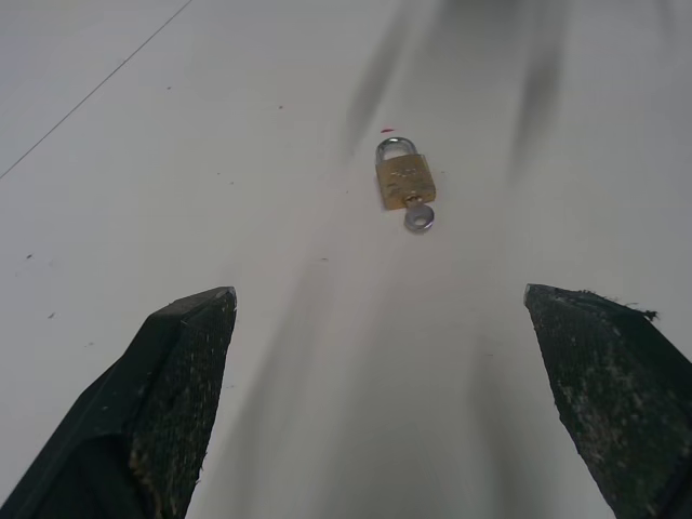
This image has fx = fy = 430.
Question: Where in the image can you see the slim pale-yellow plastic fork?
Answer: slim pale-yellow plastic fork not visible

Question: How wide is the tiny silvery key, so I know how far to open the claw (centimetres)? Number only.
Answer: 1.3

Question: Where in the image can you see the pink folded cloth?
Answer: no pink folded cloth in view

